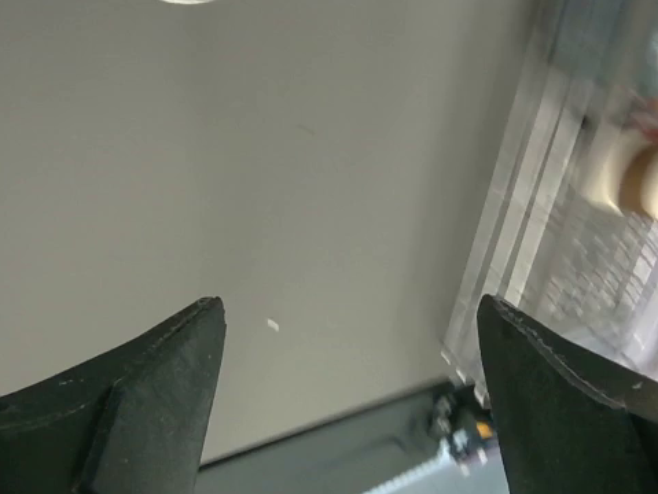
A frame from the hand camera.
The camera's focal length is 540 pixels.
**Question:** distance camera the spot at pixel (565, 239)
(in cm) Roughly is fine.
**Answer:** 59 cm

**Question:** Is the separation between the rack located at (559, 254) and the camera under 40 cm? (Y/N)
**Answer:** N

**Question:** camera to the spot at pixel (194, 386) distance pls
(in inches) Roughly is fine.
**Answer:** 5 in

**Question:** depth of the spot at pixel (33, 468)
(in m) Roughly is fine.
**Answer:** 0.06 m

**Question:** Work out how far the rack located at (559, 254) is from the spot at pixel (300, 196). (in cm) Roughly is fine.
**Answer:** 36 cm

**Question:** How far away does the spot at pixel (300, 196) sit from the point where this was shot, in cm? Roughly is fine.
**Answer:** 38 cm

